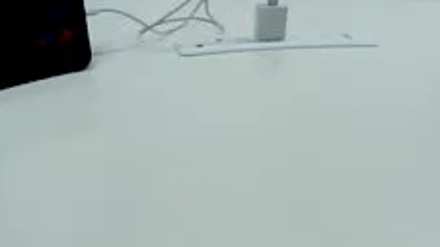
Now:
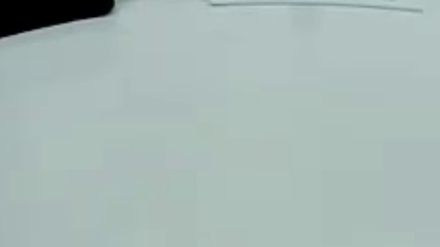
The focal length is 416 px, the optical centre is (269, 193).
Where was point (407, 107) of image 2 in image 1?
[368, 145]
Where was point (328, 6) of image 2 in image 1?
[290, 49]
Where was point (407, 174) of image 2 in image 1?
[370, 207]
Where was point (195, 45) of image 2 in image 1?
[172, 98]
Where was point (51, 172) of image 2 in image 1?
[58, 228]
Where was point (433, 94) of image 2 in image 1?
[390, 129]
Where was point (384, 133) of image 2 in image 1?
[348, 171]
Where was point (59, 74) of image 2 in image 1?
[49, 133]
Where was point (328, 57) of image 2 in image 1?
[293, 102]
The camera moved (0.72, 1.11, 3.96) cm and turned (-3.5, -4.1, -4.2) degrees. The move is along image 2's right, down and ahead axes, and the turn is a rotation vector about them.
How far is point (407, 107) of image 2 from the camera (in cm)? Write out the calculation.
Match in image 1: (368, 145)
Lens distortion: too large to triangulate
Estimated depth ≈ 31.9 cm
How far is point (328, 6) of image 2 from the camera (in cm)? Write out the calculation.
Match in image 1: (290, 49)
Lens distortion: too large to triangulate
Estimated depth ≈ 47.7 cm
